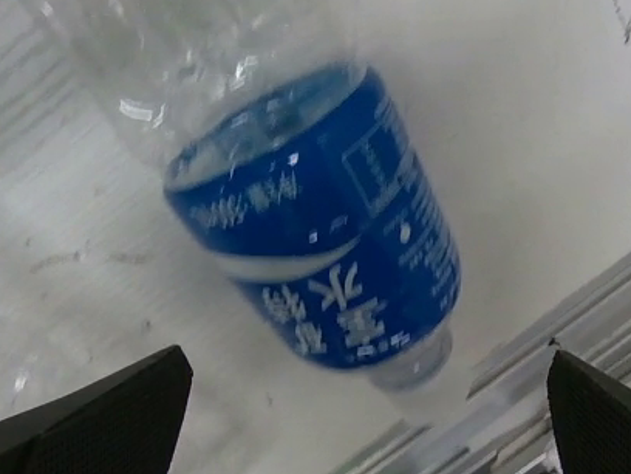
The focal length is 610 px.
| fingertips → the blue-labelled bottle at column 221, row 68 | 0.101m. |
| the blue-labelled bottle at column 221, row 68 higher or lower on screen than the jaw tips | Higher. |
